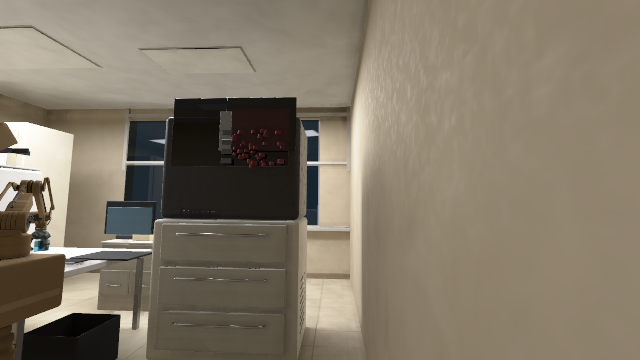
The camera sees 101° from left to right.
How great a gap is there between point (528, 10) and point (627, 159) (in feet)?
0.861

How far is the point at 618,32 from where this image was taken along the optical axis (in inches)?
10.40

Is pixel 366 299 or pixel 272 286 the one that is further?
pixel 366 299

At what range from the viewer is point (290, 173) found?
2232 millimetres

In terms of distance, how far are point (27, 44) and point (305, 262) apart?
12.597ft

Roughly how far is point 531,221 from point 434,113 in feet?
1.457

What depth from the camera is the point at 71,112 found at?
501.0 cm

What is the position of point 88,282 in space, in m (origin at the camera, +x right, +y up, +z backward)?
(-3.604, -1.596, -4.147)

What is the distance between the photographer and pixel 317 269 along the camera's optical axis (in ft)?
14.850

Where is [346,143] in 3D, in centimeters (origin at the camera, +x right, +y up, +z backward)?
(46.6, 64.3, -468.9)

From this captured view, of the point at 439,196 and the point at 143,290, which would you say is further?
the point at 143,290

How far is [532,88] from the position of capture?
378mm

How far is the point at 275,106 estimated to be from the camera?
7.387 ft

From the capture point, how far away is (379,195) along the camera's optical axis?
1641 millimetres

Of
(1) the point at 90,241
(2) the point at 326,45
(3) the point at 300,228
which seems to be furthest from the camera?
(1) the point at 90,241

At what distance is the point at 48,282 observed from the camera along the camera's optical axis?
54.88 inches

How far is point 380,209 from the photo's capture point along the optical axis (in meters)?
1.602

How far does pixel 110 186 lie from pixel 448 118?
19.308 ft

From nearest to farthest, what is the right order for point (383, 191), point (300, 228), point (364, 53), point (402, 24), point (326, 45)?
1. point (402, 24)
2. point (383, 191)
3. point (300, 228)
4. point (364, 53)
5. point (326, 45)

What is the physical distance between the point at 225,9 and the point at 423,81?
227.6 cm

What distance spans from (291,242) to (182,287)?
37.00 inches

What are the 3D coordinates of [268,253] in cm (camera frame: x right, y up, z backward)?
(-40.9, -58.3, -211.4)
